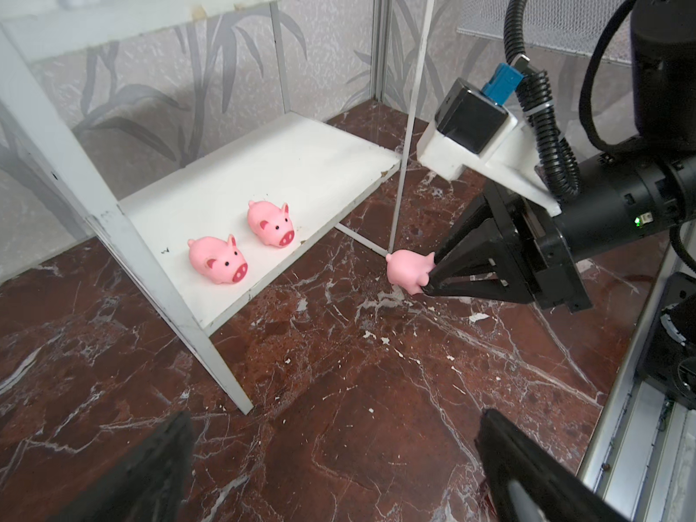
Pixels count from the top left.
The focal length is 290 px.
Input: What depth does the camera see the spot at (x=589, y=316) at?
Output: About 411 millimetres.
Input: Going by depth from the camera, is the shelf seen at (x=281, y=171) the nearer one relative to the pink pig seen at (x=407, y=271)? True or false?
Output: False.
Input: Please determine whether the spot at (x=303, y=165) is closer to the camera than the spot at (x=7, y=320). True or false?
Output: True.
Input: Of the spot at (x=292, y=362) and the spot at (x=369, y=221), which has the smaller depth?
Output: Looks like the spot at (x=292, y=362).
